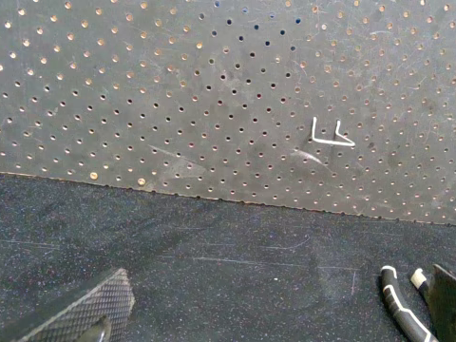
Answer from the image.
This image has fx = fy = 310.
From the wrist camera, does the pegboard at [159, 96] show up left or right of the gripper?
left

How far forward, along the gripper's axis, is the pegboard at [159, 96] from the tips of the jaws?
24.0 cm

